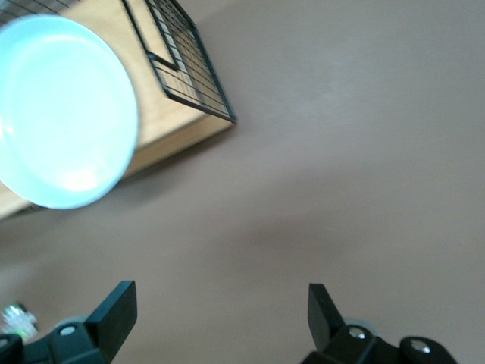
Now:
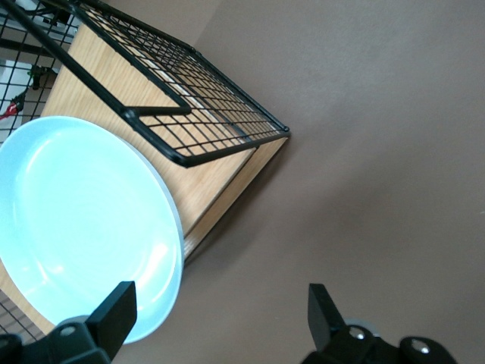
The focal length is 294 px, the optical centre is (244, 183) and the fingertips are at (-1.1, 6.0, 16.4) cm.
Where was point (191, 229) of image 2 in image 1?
[140, 147]
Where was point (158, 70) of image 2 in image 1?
[168, 35]
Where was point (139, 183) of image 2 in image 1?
[119, 100]
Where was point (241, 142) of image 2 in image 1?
[201, 106]
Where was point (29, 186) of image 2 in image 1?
[23, 60]
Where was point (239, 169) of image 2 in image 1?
[191, 123]
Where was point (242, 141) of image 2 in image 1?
[202, 105]
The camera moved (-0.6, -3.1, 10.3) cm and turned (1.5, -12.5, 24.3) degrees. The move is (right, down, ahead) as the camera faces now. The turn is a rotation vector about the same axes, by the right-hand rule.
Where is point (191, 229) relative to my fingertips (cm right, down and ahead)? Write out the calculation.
Same point in image 1: (140, 147)
Lens distortion: small
Corrected for the turn = (140, 147) rotated by (-1.5, 12.5, -24.3) degrees = (203, 187)
Disparity in y = 187 − 229 = -42 px
Pixels from centre = 187 − 183 = 4 px
Depth = (focal length × move down − pixels from centre × move ahead) / disparity = (294 × (-3.1) − 4 × 10.3) / (-42) = (-911.4 − 41.2) / (-42) = -952.6 / (-42) = 22.7 cm
Right of the camera = (x − centre x) × depth / focal length = (191 − 244) × 22.7 / 294 = -4.1 cm
Down from the camera = (y − centre y) × depth / focal length = (229 − 183) × 22.7 / 294 = 3.6 cm
From the fingertips = (right, down, depth) − fingertips = (-4.1, 3.6, 22.7) − (-1.1, 6.0, 16.4) = (-3.0, -2.4, 6.3) cm
Would closing now pinch that exact spot? no
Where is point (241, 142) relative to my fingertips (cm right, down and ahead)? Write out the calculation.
Same point in image 1: (201, 106)
Lens distortion: small, but the point shifts too little to triangulate reliably
Depth by eye ≈ 18.0 cm
Right of the camera = (x − centre x) × depth / focal length = (241 − 244) × 18.0 / 294 = -0.2 cm
Down from the camera = (y − centre y) × depth / focal length = (142 − 183) × 18.0 / 294 = -2.5 cm
From the fingertips = (right, down, depth) − fingertips = (-0.2, -2.5, 18.0) − (-1.1, 6.0, 16.4) = (0.9, -8.5, 1.6) cm
Would closing now pinch that exact spot? no
